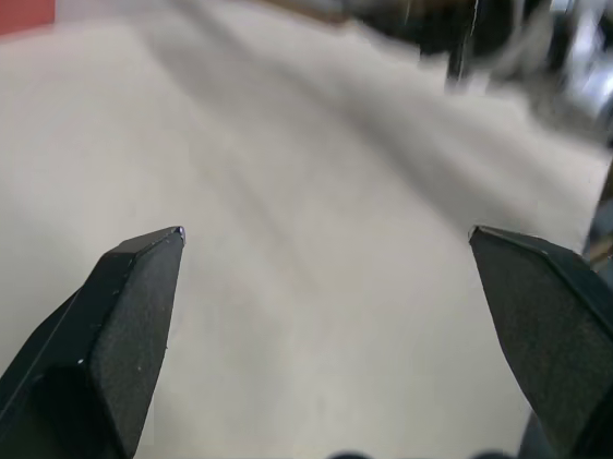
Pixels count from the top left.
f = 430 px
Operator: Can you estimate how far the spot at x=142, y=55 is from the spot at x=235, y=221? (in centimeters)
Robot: 14.7 centimeters
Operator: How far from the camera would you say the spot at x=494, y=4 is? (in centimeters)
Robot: 21.9 centimeters
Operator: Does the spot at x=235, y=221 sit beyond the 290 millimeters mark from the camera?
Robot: no
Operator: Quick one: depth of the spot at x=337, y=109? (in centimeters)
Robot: 34.0 centimeters
